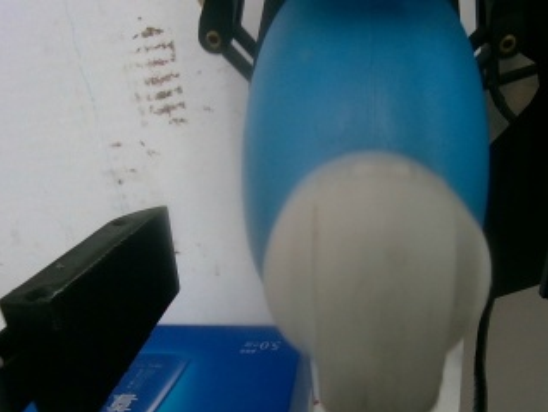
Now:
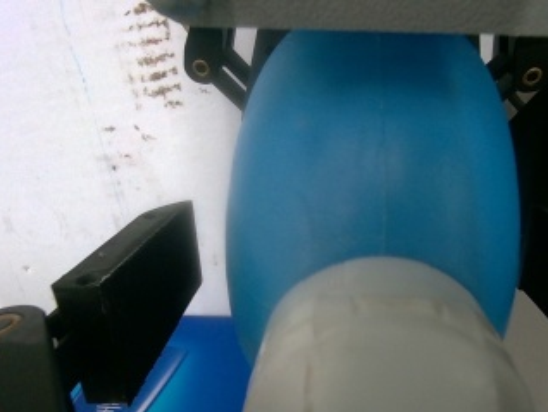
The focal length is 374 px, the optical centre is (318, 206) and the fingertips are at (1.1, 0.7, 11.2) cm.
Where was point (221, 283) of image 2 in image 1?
[222, 293]
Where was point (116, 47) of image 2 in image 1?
[124, 68]
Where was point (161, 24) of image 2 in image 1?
[167, 47]
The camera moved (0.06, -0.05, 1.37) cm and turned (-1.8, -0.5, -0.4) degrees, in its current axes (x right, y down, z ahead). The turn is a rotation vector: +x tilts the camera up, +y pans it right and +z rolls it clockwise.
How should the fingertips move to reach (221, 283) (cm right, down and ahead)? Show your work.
In image 1: (222, 293)
Lens distortion: small
Without the rotation = (222, 293) rotated by (1.8, 0.5, 0.4) degrees = (226, 280)
Disparity in x = 226 - 221 = 5 px, too small to triangulate
Depth by eye ≈ 33.5 cm
Right of the camera = (x - centre x) · depth / focal length = (221 - 318) · 33.5 / 374 = -8.7 cm
Down from the camera = (y - centre y) · depth / focal length = (283 - 206) · 33.5 / 374 = 6.9 cm
Offset = (right, down, depth) - fingertips = (-8.7, 6.9, 33.5) - (1.1, 0.7, 11.2) = (-9.8, 6.2, 22.3) cm
Between the fingers? no
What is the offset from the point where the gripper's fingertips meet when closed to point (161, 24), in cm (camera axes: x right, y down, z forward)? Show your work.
In image 1: (167, 47)
Lens distortion: small
Without the rotation = (167, 47) rotated by (1.8, 0.5, 0.4) degrees = (170, 32)
Disparity in x = 170 - 161 = 9 px, too small to triangulate
Depth by eye ≈ 26.4 cm
Right of the camera = (x - centre x) · depth / focal length = (161 - 318) · 26.4 / 374 = -11.1 cm
Down from the camera = (y - centre y) · depth / focal length = (24 - 206) · 26.4 / 374 = -12.8 cm
Offset = (right, down, depth) - fingertips = (-11.1, -12.8, 26.4) - (1.1, 0.7, 11.2) = (-12.2, -13.5, 15.2) cm
Between the fingers? no
